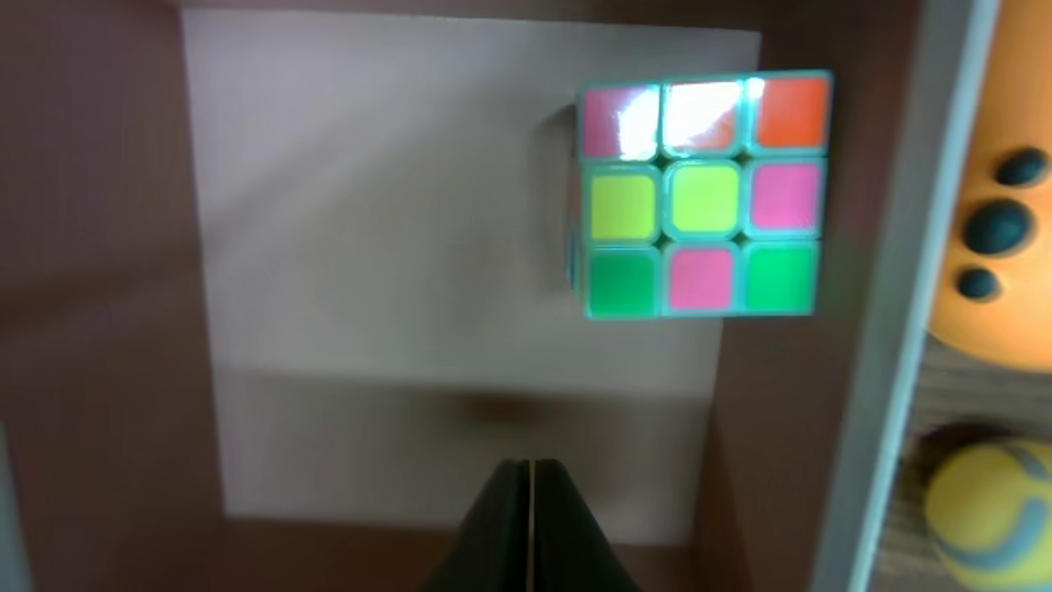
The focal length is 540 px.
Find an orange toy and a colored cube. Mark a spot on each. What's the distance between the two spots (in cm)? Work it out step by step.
Orange toy: pixel (992, 318), depth ≈ 13.5 cm
Colored cube: pixel (779, 262), depth ≈ 12.9 cm
Gap across the image ≈ 5.9 cm
Depth gap = 13.5 - 12.9 = 0.6 cm
Straight-line distance = √(gap across the image² + depth gap²) = √(5.9² + 0.6²) = 5.9 cm
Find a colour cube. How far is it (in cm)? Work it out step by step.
Pixel: (696, 208)
Edges: (576, 194), (822, 194)
Span in the image = 822 - 576 = 246 px
Real span ≈ 5.8 cm
Distance = focal length × real span / span in the image = 540 × 5.8 / 246 = 12.7 cm
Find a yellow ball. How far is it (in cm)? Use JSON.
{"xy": [988, 504], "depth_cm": 16.4}
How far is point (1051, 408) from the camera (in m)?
0.193
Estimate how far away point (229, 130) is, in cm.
18.1
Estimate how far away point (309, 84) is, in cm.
17.7
